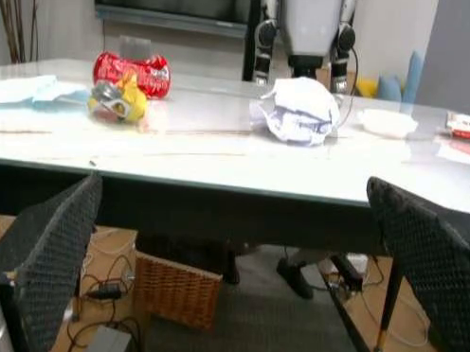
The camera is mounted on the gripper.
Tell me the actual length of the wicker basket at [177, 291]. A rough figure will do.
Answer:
roughly 285 mm
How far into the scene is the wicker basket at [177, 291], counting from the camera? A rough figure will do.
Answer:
roughly 1059 mm
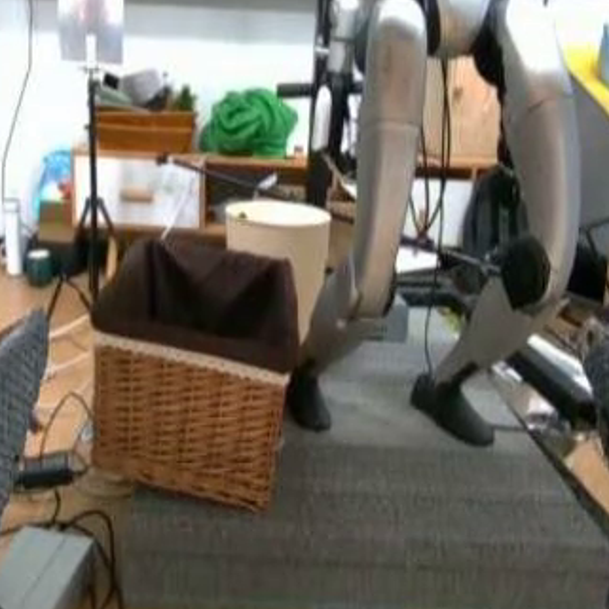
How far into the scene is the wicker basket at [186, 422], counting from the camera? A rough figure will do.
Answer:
roughly 949 mm
